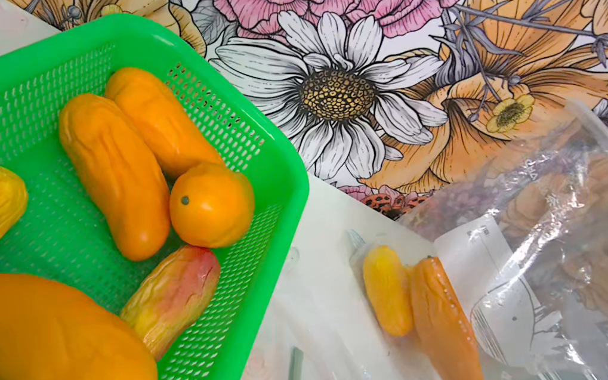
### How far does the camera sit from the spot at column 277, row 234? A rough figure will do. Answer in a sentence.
The estimated depth of the spot at column 277, row 234 from the camera is 379 mm.

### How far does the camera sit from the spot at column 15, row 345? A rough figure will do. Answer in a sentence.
The estimated depth of the spot at column 15, row 345 from the camera is 213 mm.

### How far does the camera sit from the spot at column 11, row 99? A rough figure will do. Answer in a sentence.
The estimated depth of the spot at column 11, row 99 from the camera is 284 mm.

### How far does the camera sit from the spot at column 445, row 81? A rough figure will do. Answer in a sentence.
The estimated depth of the spot at column 445, row 81 from the camera is 575 mm.

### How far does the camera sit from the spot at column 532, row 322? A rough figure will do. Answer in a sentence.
The estimated depth of the spot at column 532, row 322 from the camera is 458 mm.

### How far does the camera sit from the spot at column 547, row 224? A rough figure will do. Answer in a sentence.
The estimated depth of the spot at column 547, row 224 from the camera is 473 mm.

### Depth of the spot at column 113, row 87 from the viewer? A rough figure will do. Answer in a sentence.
In this image, the depth of the spot at column 113, row 87 is roughly 393 mm.

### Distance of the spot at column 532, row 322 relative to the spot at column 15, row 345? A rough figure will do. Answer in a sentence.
From the spot at column 15, row 345 to the spot at column 532, row 322 it is 480 mm.

